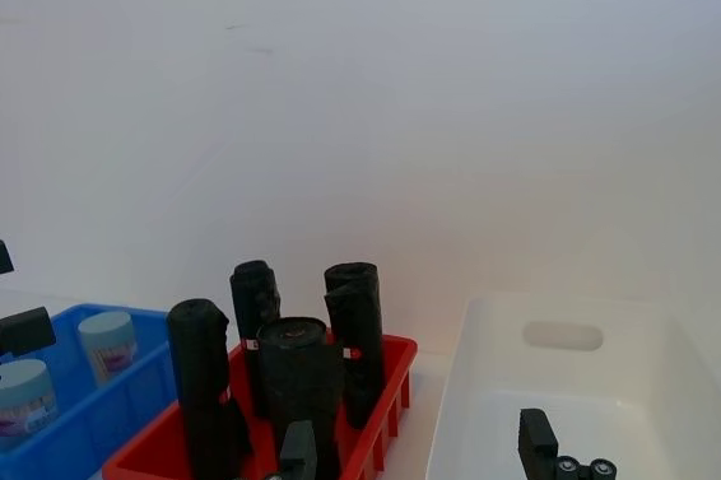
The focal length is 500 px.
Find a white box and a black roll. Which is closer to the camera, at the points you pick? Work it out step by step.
White box: pixel (627, 391), depth ≈ 50.3 cm
Black roll: pixel (217, 436), depth ≈ 39.6 cm
Comparison: 39.6 < 50.3
Answer: black roll
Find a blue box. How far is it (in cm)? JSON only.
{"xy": [49, 465], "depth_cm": 39.2}
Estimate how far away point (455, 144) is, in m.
0.52
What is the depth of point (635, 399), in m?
0.50
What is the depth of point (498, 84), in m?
0.49
